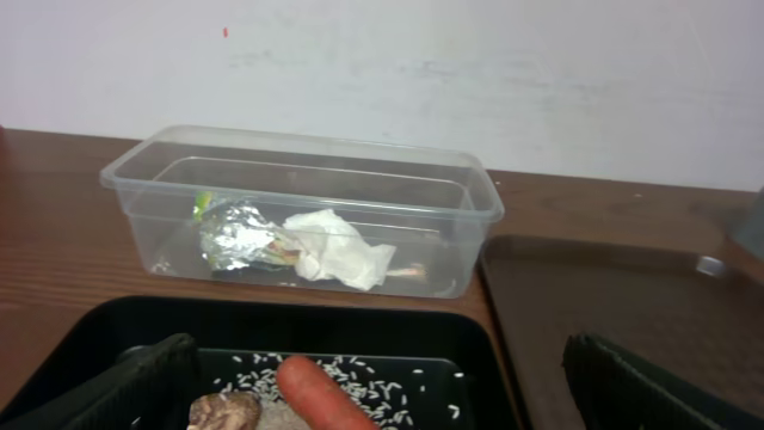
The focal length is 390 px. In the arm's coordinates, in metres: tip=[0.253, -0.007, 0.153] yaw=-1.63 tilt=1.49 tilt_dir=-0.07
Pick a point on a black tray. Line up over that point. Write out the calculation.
Black tray: at (404, 341)
Where the gripper would land: below the image
Error right in the image ≈ 0.033 m
Error up in the image ≈ 0.135 m
Image right, in the arm's axes = (cos(yaw), sin(yaw)) = (cos(-1.63), sin(-1.63)) = (-0.059, -0.998)
Image up, in the arm's axes = (-sin(yaw), cos(yaw)) = (0.998, -0.059)
Move = error right · image right + error up · image up = 0.033 · (-0.059, -0.998) + 0.135 · (0.998, -0.059) = (0.133, -0.041) m
Target = tip + move = (0.253, -0.007) + (0.133, -0.041) = (0.386, -0.048) m
Length of the move = √(0.133² + (-0.041)²) = 0.139 m
Lined up before moving (within 0.02 m)? 0.139 ≥ 0.02, so no
